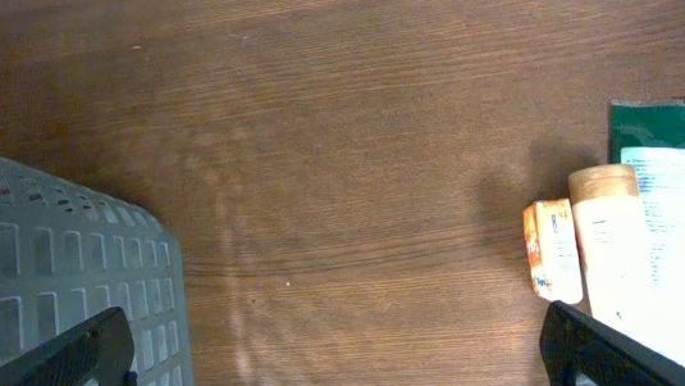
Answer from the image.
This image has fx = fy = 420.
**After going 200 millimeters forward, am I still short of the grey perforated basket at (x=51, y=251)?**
no

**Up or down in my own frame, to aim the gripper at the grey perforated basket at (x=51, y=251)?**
down

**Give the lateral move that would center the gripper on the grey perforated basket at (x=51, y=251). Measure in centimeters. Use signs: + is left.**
15.6

